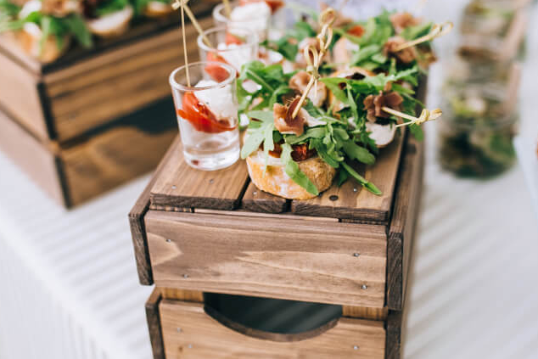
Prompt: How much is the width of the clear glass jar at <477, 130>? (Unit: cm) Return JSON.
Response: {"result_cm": 6.4}

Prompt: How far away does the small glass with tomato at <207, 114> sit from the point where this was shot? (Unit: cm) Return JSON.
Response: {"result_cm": 59.2}

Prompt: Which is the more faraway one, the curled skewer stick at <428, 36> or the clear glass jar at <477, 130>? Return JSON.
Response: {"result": "clear glass jar"}

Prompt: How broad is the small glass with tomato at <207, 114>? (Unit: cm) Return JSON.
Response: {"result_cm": 3.7}

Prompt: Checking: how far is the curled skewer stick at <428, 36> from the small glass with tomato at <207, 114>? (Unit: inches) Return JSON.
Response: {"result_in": 5.8}

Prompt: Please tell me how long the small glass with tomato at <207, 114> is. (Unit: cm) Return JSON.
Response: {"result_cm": 6.7}

